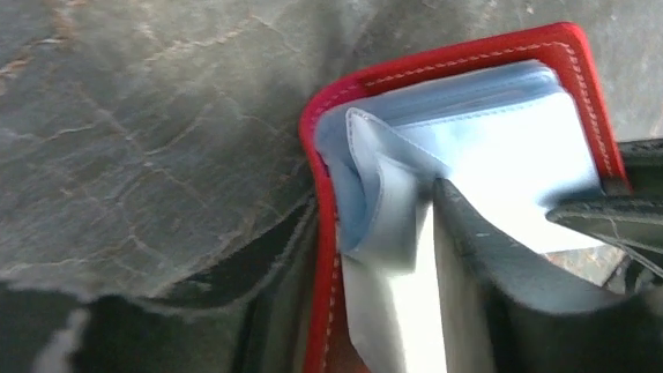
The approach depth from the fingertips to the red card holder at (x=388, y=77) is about nineteen millimetres.
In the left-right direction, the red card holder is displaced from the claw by two millimetres right.
